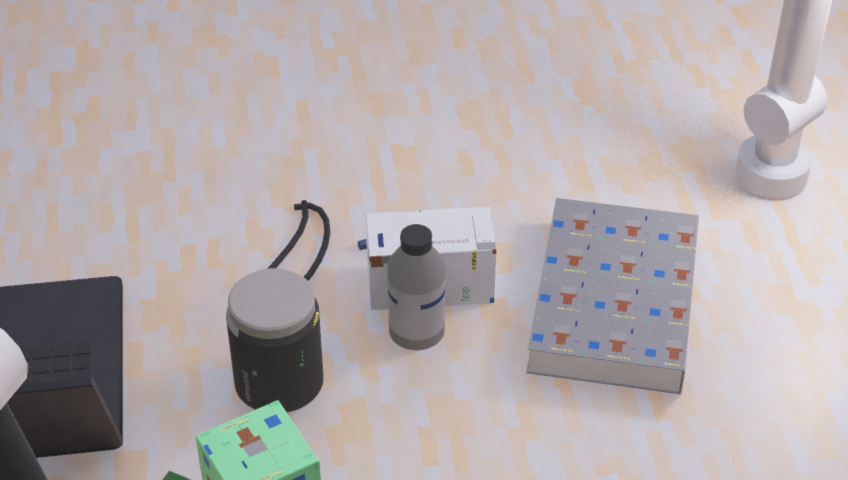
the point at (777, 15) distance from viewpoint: 1.97m
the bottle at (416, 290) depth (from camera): 1.51m
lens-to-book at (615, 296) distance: 1.58m
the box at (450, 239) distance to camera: 1.58m
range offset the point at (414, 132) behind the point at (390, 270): 0.29m
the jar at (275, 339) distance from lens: 1.44m
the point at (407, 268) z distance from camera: 1.51m
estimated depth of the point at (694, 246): 1.63m
